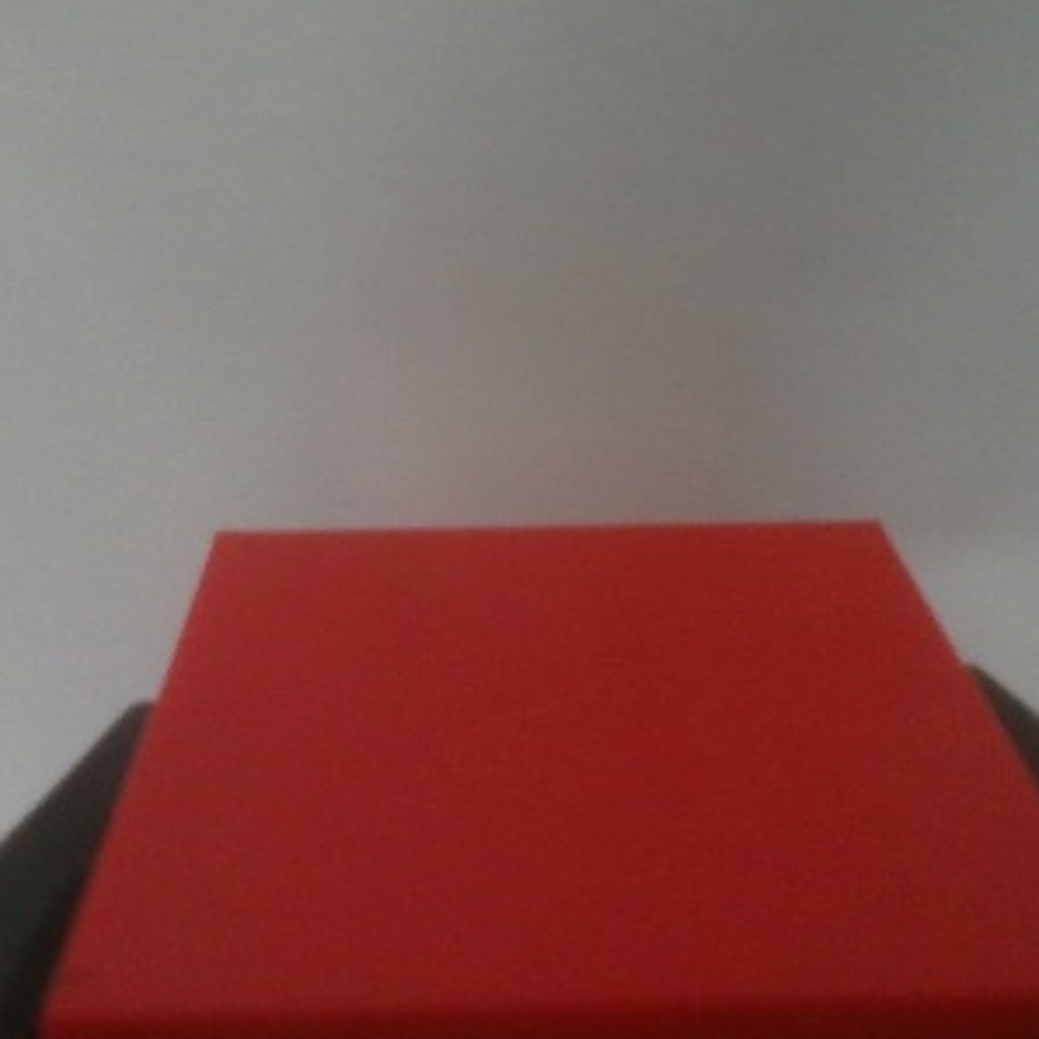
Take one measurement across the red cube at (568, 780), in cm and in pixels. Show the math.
Actual size ~ 5.6 cm
Endpoints: (127, 780), (1033, 780)
Size in the image = 1033 - 127 = 906 px
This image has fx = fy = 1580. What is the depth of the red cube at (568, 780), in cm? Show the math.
Distance from the camera = focal length * actual size / size in the image = 1580 * 5.6 / 906 = 9.8 cm
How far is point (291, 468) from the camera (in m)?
0.154
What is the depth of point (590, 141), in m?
0.145
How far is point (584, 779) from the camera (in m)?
0.095
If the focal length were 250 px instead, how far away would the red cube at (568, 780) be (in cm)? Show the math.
Distance from the camera = focal length * actual size / size in the image = 250 * 5.6 / 906 = 1.5 cm
